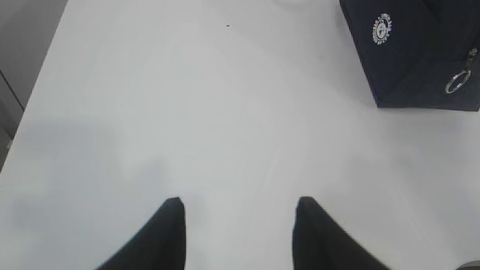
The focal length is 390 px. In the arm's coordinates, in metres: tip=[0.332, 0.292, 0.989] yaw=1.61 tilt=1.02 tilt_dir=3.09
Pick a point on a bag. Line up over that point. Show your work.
Bag: pixel (424, 30)
Spot straight below the gripper: below the picture
Offset right in the picture: about 0.176 m
Offset up in the picture: about 0.226 m
Picture right, in the arm's axes = (cos(yaw), sin(yaw)) = (cos(1.61), sin(1.61)) = (-0.039, 0.999)
Picture up, in the arm's axes = (-sin(yaw), cos(yaw)) = (-0.999, -0.039)
Move = offset right * picture right + offset up * picture up = 0.176 * (-0.039, 0.999) + 0.226 * (-0.999, -0.039) = (-0.233, 0.167) m
Target = tip + move = (0.332, 0.292) + (-0.233, 0.167) = (0.099, 0.459) m
Distance to move = sqrt((-0.233)^2 + 0.167^2) = 0.287 m
Lined up before moving (within 0.02 m)? 0.287 >= 0.02, so no
